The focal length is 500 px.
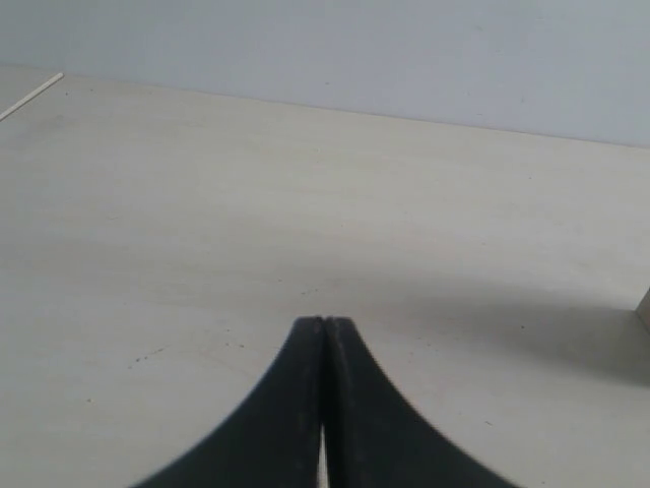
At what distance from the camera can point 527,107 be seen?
0.629 meters

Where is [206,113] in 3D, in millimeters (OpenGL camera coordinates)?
(-140, 130, -603)

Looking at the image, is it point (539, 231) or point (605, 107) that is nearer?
point (539, 231)

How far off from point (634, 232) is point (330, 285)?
31.9cm

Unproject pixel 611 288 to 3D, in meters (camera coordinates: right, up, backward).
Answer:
(0.237, -0.055, -0.415)

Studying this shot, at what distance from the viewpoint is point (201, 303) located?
0.350m

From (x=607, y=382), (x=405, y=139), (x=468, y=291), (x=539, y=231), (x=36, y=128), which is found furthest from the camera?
(x=405, y=139)

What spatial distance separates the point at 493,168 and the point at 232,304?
35.3 cm

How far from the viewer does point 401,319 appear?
35.6cm

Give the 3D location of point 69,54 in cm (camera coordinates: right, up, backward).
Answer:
(-31.6, 20.8, -63.0)

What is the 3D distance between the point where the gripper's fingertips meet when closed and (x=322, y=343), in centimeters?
2.1

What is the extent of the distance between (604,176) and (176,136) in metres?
0.486

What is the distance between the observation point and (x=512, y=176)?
0.554 meters

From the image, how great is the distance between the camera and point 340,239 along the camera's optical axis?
42.7 centimetres

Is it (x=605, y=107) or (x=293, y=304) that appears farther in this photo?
(x=605, y=107)

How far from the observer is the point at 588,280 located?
1.379 ft

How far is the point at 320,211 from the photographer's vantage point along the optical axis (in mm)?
458

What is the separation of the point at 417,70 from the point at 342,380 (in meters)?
0.577

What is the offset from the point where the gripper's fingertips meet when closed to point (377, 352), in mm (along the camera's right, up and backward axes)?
(34, -54, -210)

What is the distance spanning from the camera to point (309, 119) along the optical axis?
0.620m

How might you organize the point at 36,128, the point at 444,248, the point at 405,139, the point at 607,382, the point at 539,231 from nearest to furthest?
the point at 607,382 < the point at 444,248 < the point at 539,231 < the point at 36,128 < the point at 405,139

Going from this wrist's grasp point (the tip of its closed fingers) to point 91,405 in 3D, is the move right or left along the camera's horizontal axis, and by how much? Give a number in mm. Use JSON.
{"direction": "left", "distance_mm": 130}

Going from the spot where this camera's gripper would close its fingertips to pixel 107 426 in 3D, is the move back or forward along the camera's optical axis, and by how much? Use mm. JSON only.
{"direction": "forward", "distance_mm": 151}

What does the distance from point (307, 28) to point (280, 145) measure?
15.1 cm

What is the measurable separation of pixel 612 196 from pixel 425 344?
1.099 ft

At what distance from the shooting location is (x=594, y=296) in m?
0.404
